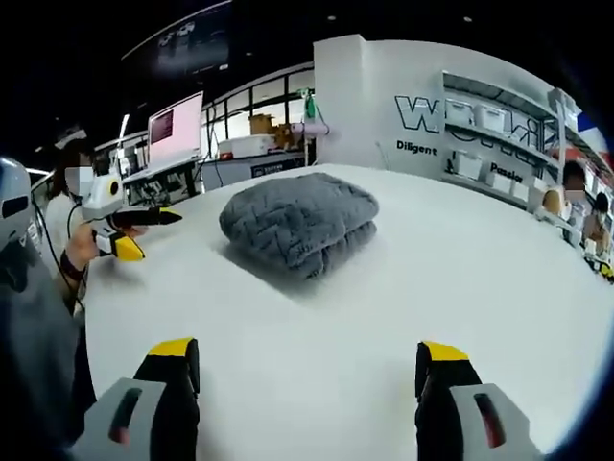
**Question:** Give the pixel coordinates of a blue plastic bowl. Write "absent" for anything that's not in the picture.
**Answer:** absent

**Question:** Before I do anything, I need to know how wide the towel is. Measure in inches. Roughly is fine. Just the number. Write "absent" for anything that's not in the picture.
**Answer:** 7

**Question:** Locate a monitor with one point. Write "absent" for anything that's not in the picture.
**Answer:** (176, 126)

